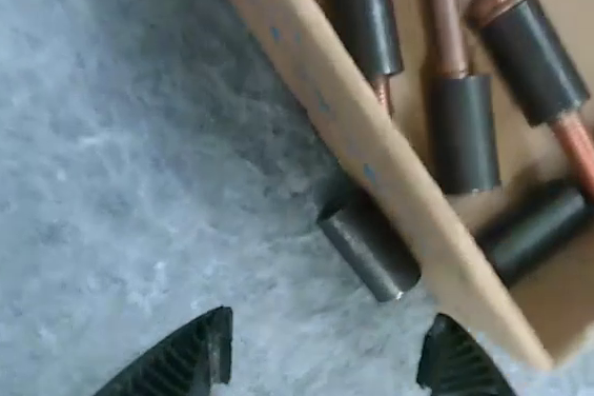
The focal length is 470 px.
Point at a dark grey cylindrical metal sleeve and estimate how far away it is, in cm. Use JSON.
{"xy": [462, 112], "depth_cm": 14.6}
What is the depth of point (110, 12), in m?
0.144
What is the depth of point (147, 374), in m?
0.095
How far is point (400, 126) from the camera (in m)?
0.156
